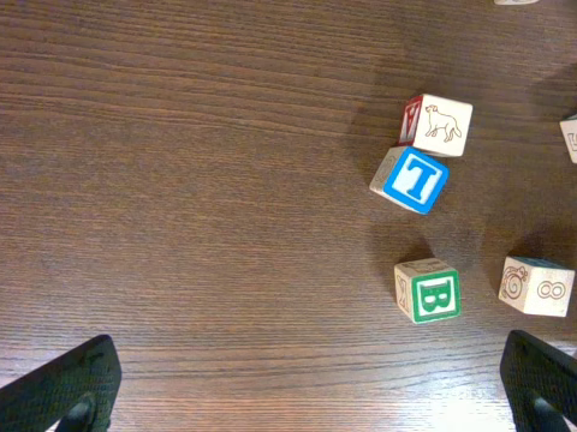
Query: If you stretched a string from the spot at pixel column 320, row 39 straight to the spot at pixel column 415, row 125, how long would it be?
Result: Straight line: 79 mm.
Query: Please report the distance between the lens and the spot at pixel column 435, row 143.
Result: I'd say 216 mm.
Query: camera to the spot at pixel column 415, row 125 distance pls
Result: About 218 mm from the camera.
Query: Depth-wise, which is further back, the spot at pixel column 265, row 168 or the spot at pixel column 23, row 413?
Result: the spot at pixel column 265, row 168
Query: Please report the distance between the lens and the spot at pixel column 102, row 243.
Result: The camera is 246 mm from the spot at pixel column 102, row 243.
